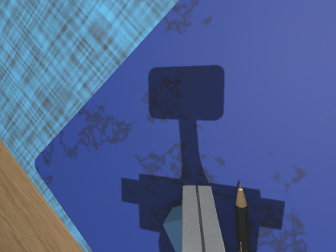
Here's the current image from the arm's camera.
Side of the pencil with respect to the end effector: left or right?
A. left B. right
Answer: B. right
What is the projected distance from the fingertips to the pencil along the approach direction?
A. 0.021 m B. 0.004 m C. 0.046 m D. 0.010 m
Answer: C. 0.046 m
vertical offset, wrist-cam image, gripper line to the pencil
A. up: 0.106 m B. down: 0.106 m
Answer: B. down: 0.106 m
